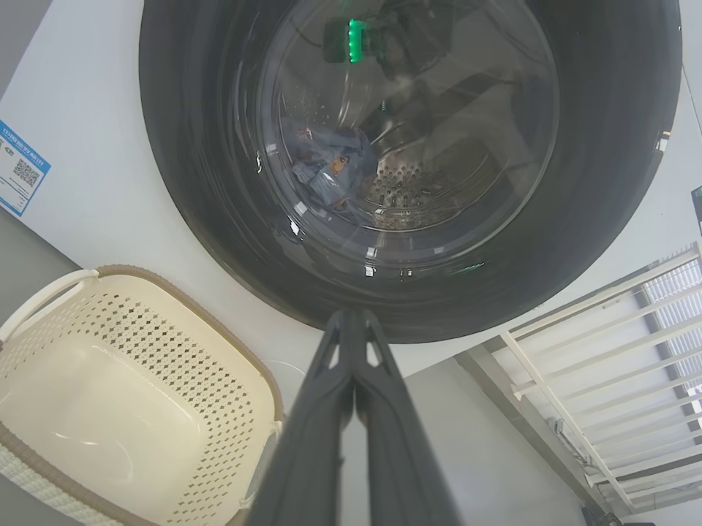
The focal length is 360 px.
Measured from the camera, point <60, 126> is 37.7 cm away.
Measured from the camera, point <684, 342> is 137.7 cm away.
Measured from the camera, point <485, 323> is 41.6 cm away.
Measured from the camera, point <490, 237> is 38.3 cm away.
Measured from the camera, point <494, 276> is 39.5 cm away.
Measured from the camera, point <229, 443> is 47.1 cm away.
